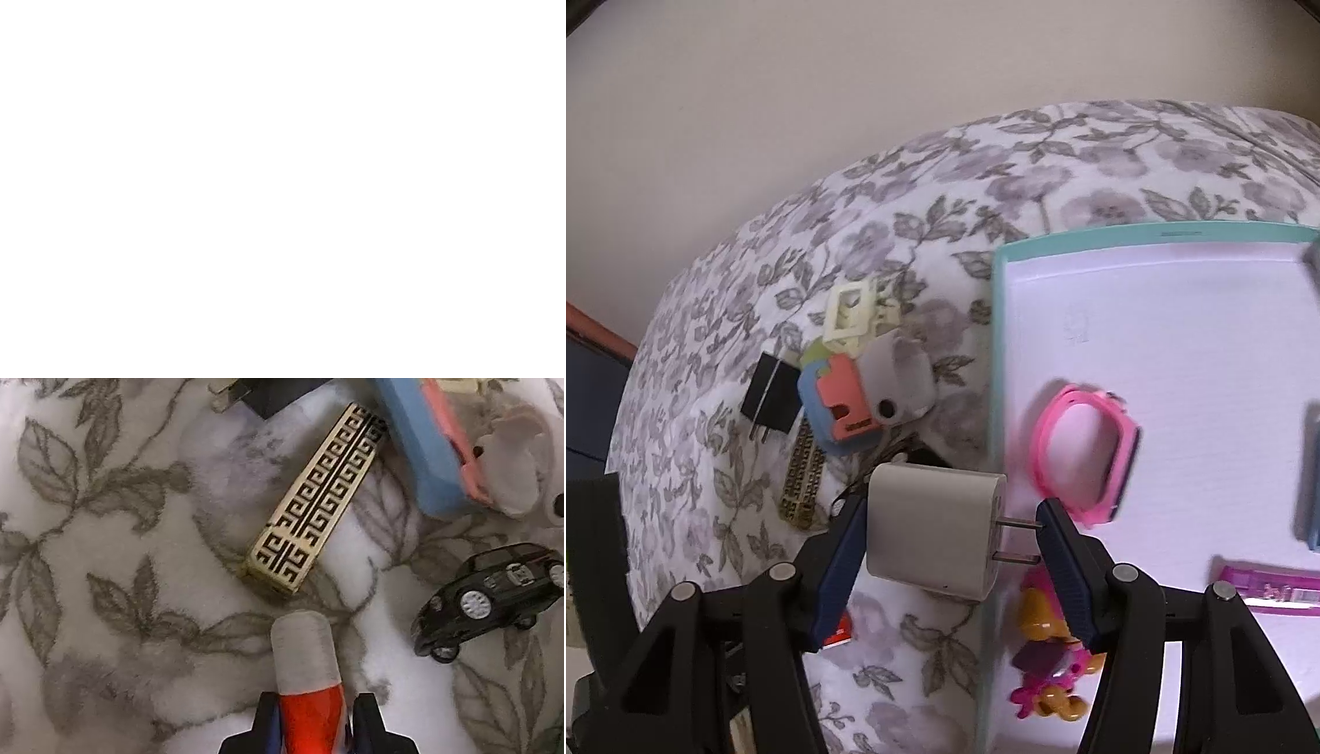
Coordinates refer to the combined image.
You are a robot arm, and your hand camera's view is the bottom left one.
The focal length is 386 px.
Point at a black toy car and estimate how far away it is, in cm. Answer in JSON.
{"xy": [494, 599], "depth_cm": 11.9}
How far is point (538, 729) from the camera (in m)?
0.14
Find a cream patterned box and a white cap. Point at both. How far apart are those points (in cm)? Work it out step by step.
Cream patterned box: at (318, 498), depth ≈ 13.0 cm
White cap: at (312, 677), depth ≈ 11.1 cm
Gap across the image ≈ 5.8 cm
Depth gap = 13.0 - 11.1 = 1.9 cm
Distance = √(gap across the image² + depth gap²) = √(5.8² + 1.9²) = 6.1 cm
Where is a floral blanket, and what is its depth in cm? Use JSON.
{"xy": [2, 489], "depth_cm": 12.1}
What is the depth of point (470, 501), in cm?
13.7
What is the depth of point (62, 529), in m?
0.12
